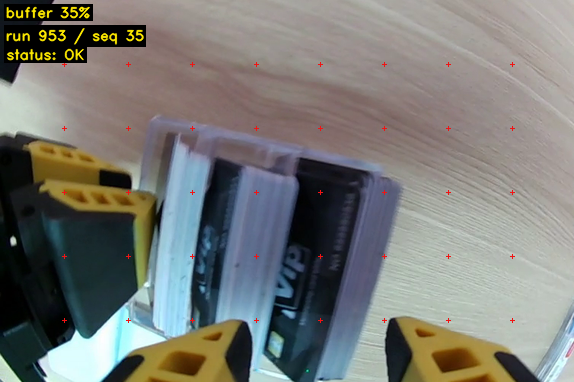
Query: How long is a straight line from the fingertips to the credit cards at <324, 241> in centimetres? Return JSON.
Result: {"estimate_cm": 3.3}
